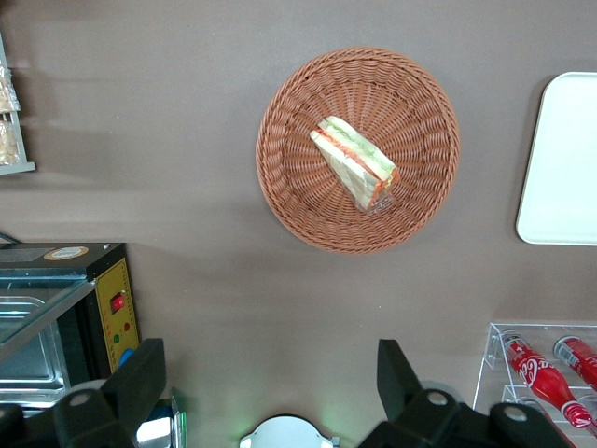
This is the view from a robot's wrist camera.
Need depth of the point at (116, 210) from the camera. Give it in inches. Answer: Maybe 23.9 in.
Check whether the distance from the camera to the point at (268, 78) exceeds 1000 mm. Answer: No.
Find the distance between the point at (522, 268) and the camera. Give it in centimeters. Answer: Close to 62.1 cm.
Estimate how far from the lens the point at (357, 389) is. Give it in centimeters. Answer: I'd estimate 69.7 cm.
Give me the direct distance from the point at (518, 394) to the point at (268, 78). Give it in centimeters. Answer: Just about 70.2 cm.
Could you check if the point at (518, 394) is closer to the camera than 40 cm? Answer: No.
